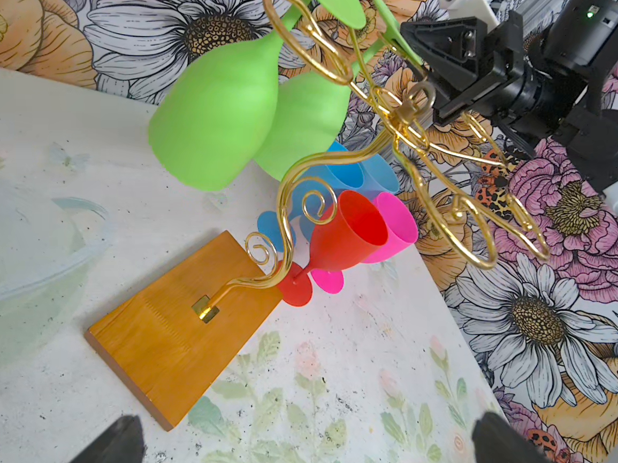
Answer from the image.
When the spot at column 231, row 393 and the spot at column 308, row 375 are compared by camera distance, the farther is the spot at column 308, row 375.
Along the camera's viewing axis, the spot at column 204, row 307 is 42.2 centimetres out.
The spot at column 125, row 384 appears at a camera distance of 34.9 centimetres.
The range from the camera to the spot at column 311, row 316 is 54.8 centimetres.
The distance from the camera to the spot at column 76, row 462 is 7.5 centimetres.
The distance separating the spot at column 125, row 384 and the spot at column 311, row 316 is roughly 26.9 centimetres.
